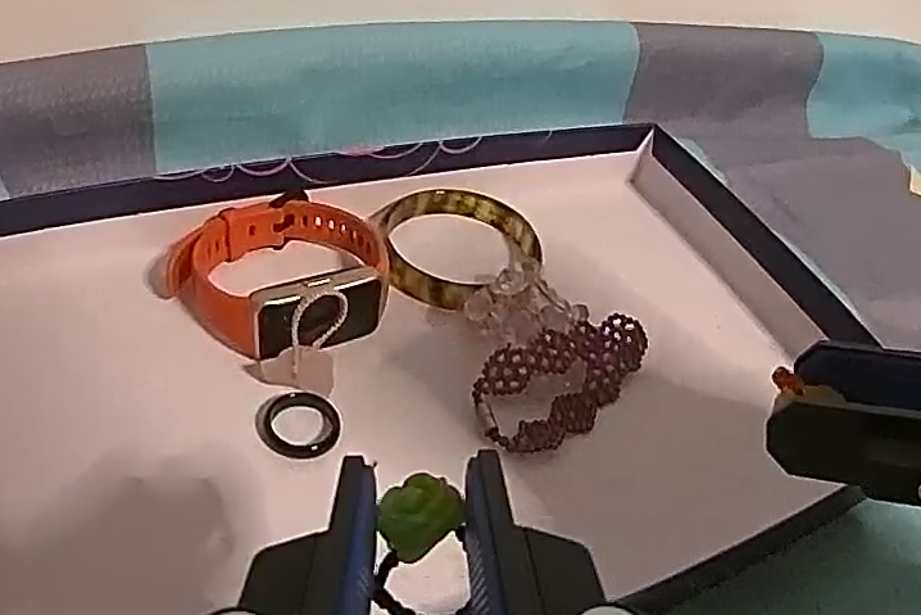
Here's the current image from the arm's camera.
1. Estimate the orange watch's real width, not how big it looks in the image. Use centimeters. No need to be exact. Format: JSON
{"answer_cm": 7}
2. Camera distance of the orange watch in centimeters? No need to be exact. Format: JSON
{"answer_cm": 24}
